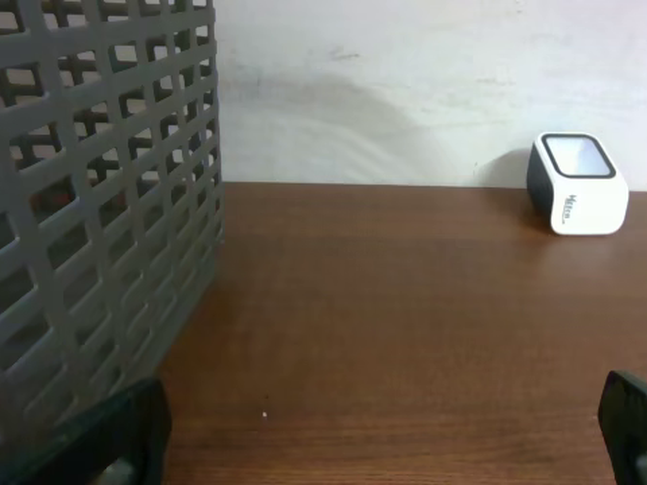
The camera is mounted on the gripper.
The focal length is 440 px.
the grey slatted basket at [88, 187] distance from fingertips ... 18.0 centimetres
